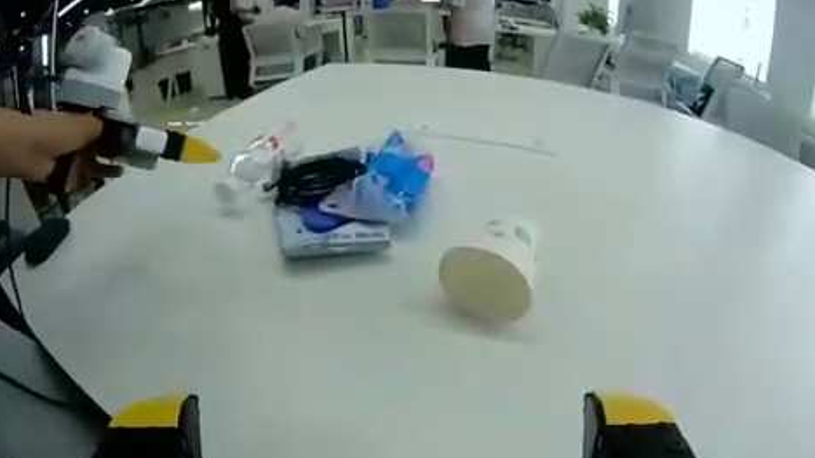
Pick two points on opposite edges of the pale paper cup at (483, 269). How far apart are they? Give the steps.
Physical size ≈ 7.3 cm
Opposite edges: (439, 269), (535, 269)
Size in pixels = 535 - 439 = 96 px
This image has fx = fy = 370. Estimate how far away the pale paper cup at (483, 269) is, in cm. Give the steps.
Depth = focal length · physical size / size in pixels = 370 · 7.3 / 96 = 28.1 cm
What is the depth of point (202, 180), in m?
0.504
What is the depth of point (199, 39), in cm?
379.1
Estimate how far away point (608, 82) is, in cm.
190.9
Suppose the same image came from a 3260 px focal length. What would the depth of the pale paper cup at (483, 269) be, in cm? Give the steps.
Depth = focal length · physical size / size in pixels = 3260 · 7.3 / 96 = 247.9 cm
